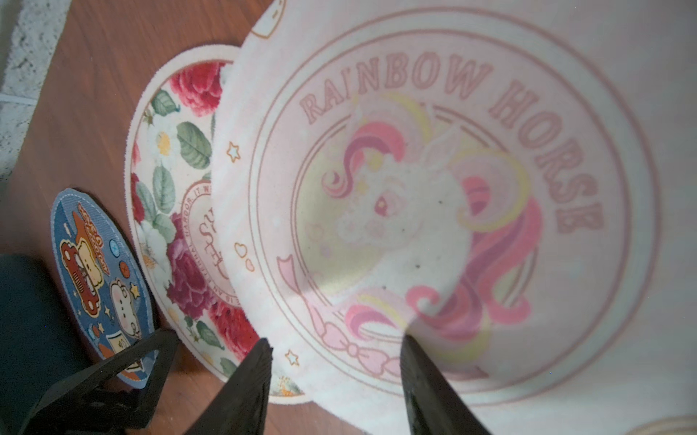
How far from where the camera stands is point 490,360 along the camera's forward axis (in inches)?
3.29

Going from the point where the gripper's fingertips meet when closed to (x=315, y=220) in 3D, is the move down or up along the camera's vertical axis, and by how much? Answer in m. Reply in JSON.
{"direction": "up", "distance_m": 0.048}

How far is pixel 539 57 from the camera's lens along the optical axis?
6.2cm

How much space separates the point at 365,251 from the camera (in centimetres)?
9.5

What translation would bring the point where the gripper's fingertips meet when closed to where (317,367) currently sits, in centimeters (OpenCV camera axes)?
(-1.0, 2.0, 2.5)

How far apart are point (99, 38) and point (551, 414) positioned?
0.267m

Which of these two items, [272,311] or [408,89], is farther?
[272,311]

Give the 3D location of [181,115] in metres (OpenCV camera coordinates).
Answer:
(-0.080, -0.047, 0.125)

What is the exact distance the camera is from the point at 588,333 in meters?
0.070

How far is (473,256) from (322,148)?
0.207ft

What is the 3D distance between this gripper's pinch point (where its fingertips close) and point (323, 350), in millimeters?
24

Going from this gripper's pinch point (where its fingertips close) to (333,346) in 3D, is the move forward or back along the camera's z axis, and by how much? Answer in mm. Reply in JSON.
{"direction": "forward", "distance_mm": 18}

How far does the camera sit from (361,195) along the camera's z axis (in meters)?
0.090

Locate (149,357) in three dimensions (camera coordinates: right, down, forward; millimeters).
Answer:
(-157, 112, 205)

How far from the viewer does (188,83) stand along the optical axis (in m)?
0.118

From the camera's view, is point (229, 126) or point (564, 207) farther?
point (229, 126)

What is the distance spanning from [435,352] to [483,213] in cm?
5.2

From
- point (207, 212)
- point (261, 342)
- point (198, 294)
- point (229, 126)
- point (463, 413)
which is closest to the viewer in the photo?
point (463, 413)

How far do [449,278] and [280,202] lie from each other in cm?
7.3

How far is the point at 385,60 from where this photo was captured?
77mm

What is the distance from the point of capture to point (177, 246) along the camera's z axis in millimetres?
152

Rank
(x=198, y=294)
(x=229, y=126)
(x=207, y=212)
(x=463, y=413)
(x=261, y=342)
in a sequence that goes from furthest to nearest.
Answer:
1. (x=198, y=294)
2. (x=207, y=212)
3. (x=229, y=126)
4. (x=261, y=342)
5. (x=463, y=413)

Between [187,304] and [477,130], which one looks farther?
[187,304]

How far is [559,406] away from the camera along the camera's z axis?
7.7 centimetres

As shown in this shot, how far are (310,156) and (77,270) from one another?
0.288 metres

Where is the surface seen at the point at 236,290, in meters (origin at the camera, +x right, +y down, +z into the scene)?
(-0.056, 0.040, 0.135)

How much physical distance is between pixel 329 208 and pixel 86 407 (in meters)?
0.226
